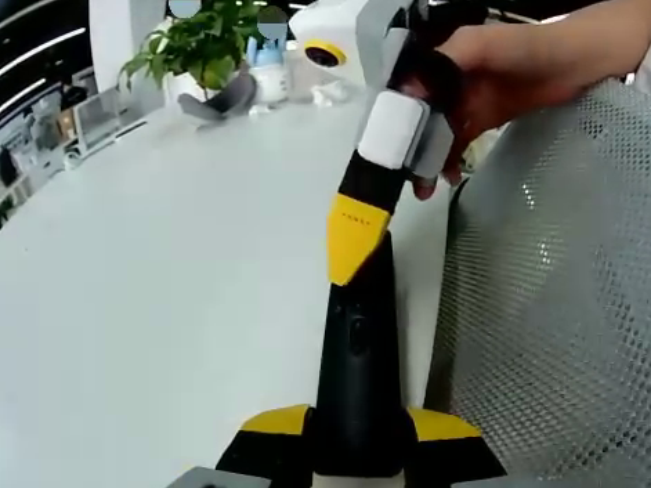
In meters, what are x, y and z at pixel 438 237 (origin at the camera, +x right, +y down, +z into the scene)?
(0.082, -0.006, 0.202)

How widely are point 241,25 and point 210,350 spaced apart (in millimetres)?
623

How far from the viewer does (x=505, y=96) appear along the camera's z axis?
0.388 ft

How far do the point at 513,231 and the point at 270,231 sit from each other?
0.572ft

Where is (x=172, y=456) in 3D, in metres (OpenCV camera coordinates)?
(-0.081, 0.102, 0.102)

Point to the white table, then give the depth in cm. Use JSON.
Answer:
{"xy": [155, 321], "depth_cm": 17.0}

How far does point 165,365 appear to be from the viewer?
143 mm

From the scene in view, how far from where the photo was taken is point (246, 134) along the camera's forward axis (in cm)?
43.7

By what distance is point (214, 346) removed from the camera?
153 millimetres

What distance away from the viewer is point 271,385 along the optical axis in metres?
0.133

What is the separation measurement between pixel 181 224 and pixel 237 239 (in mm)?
74

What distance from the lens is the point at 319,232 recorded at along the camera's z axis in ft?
0.726

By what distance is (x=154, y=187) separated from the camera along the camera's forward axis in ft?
1.099

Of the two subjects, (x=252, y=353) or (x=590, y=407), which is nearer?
(x=590, y=407)

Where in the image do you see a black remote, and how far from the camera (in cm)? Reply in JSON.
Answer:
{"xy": [355, 349], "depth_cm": 11.9}

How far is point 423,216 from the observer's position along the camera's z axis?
0.224 meters

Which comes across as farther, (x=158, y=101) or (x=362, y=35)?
(x=158, y=101)

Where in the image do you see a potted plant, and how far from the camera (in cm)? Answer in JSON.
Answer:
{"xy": [203, 44], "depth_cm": 47.4}

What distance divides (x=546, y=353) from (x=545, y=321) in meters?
0.015
